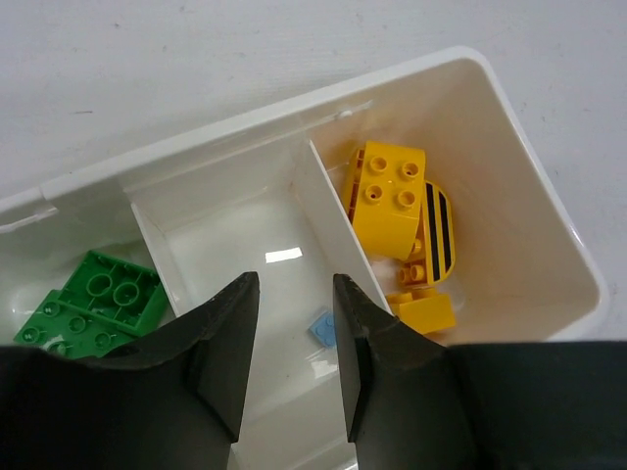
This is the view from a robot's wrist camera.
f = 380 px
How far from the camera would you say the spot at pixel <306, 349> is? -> Around 23.0 centimeters.
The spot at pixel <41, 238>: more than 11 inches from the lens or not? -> Nope.
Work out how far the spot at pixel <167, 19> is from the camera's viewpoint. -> Around 25.5 centimeters.
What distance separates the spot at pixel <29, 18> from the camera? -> Around 23.9 centimeters.
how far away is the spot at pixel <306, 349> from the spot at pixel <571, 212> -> Around 22.4 centimeters.
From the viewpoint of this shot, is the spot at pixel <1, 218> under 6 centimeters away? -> Nope.
